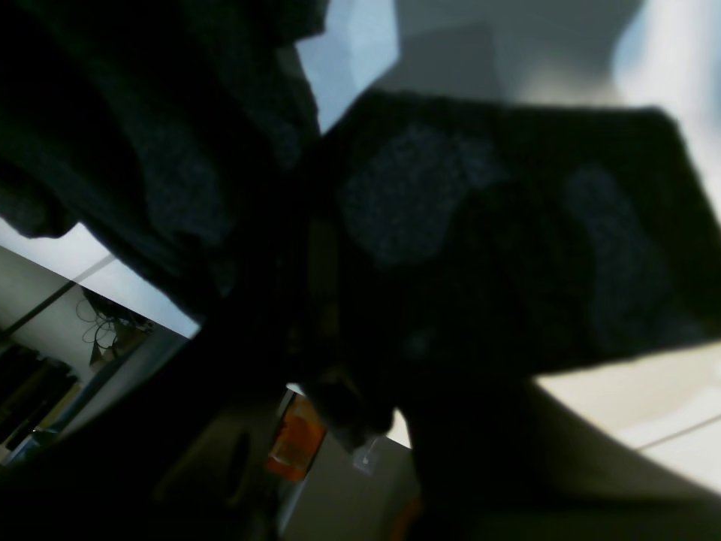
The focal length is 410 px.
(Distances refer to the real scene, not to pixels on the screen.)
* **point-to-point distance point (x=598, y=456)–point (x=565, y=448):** 0.4 cm
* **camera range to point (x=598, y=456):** 5.7 cm
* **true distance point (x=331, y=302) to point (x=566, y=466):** 5.1 cm
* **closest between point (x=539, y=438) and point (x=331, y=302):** point (x=539, y=438)
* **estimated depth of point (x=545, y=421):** 6.5 cm
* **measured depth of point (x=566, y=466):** 5.4 cm
